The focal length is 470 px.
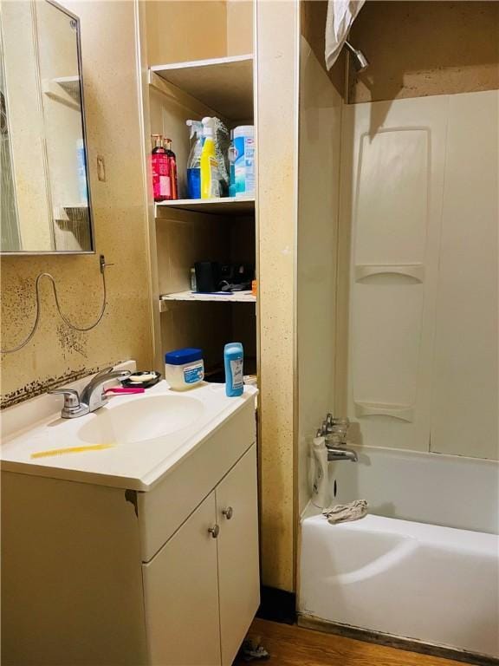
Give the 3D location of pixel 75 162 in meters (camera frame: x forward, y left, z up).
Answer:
(1.28, 0.47, 0.46)

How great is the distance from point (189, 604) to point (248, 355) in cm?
120

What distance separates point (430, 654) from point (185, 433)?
1.16 m

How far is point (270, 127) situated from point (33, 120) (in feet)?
2.19

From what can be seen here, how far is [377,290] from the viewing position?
2.07m

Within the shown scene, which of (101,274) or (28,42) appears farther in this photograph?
(101,274)

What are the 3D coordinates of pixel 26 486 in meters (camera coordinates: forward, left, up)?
(0.95, 0.45, -0.31)

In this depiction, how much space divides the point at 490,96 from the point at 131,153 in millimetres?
1381

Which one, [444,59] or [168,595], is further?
[444,59]

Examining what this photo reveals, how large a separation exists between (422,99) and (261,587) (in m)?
1.98

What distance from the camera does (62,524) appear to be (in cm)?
94

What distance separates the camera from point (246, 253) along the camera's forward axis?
7.05ft

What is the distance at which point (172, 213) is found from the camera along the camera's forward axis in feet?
5.73

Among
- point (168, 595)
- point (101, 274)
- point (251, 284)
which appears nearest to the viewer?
point (168, 595)

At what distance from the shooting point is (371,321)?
6.88 feet

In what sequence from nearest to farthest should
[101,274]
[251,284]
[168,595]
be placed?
1. [168,595]
2. [101,274]
3. [251,284]

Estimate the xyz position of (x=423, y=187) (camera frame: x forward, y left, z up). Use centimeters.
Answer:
(194, -72, 60)

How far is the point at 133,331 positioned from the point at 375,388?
1135 mm

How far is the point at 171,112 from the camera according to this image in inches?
67.9

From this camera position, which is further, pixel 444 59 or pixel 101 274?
pixel 444 59

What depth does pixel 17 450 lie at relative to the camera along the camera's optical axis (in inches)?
39.2

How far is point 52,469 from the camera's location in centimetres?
92

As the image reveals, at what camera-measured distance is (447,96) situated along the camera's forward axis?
1862 mm
